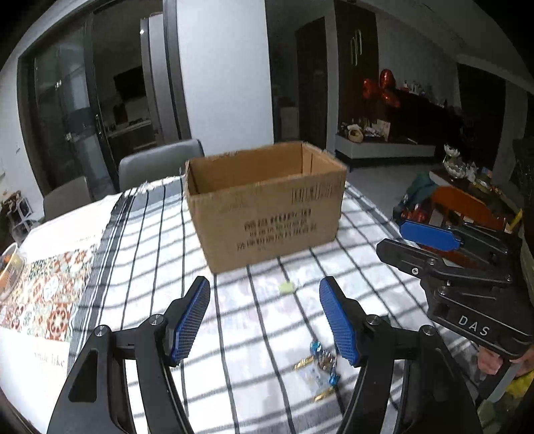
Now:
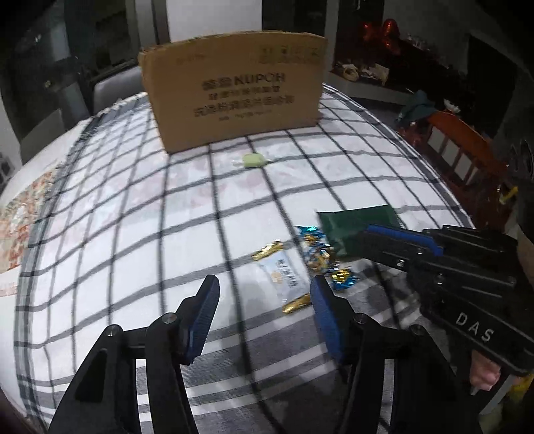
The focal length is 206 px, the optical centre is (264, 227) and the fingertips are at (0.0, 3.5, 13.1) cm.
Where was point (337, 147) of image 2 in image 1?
[352, 263]
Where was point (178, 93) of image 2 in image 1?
[223, 233]
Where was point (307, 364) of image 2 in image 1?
[329, 427]
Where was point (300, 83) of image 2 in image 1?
[323, 214]
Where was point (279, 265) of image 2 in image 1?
[312, 372]
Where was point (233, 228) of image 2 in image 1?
[278, 347]
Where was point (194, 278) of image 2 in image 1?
[254, 382]
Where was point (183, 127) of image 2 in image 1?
[227, 256]
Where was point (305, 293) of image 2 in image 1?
[328, 388]
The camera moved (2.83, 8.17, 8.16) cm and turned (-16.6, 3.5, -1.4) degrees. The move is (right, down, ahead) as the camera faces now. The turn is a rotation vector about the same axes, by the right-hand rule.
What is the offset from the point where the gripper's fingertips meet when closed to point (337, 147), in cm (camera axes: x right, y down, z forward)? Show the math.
Same point in image 1: (352, 263)
Lens distortion: too large to triangulate
Depth ~ 26.6 cm
Right of the camera ~ 10.5 cm
Down from the camera ~ -11.4 cm
Offset = (right, down, depth) - fingertips = (10.5, -11.4, 26.6) - (0.0, 3.5, 13.1) = (10.5, -14.9, 13.5) cm
Between the fingers? no
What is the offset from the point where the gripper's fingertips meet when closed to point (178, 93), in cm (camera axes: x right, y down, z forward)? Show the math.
Same point in image 1: (223, 233)
Lens distortion: too large to triangulate
Depth ~ 18.7 cm
Right of the camera ~ -10.1 cm
Down from the camera ~ -15.6 cm
Offset = (right, down, depth) - fingertips = (-10.1, -15.6, 18.7) - (0.0, 3.5, 13.1) = (-10.1, -19.1, 5.6) cm
Between the fingers? no
